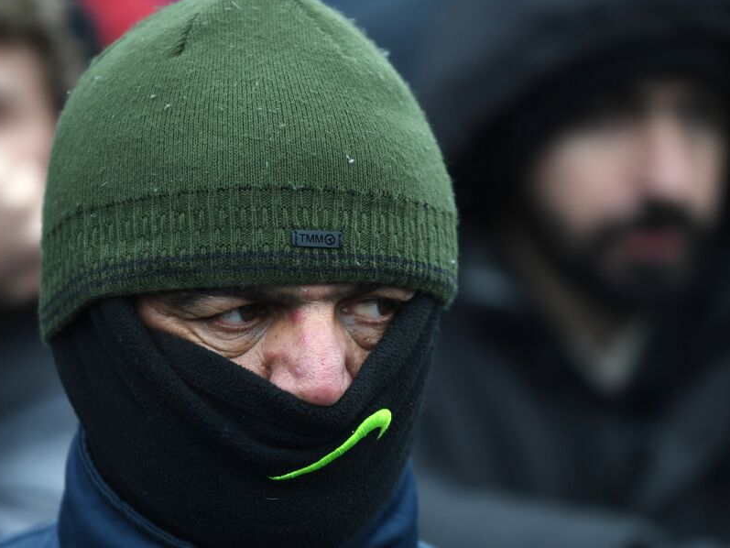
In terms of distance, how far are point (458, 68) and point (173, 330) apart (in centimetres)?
400

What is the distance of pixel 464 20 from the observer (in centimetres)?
791

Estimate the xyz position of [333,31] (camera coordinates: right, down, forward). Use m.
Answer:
(-0.04, -0.32, 4.00)

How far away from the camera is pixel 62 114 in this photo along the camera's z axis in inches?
160

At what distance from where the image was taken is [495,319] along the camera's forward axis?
295 inches

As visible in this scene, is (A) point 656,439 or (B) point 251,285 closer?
(B) point 251,285

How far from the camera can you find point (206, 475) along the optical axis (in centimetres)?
376

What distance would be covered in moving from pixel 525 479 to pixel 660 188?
78 centimetres

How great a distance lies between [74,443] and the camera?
4108 mm

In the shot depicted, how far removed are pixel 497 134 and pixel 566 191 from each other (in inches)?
13.6

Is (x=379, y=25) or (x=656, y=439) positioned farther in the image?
(x=379, y=25)

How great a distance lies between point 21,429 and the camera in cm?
582

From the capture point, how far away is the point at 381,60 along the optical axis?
4.06 m

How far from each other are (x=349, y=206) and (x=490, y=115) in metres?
3.87

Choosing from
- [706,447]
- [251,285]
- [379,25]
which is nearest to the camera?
[251,285]

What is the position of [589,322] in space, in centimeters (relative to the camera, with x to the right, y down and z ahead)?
(58, 13, 782)

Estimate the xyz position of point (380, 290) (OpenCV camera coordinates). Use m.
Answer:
(0.02, 0.02, 3.86)

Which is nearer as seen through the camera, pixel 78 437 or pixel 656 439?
pixel 78 437

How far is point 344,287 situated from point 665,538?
2.83m

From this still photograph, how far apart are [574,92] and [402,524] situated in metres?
3.61

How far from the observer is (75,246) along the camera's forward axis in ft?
12.5

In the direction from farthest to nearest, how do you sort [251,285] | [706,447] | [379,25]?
[379,25] > [706,447] > [251,285]

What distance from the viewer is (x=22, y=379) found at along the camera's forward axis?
6.10m
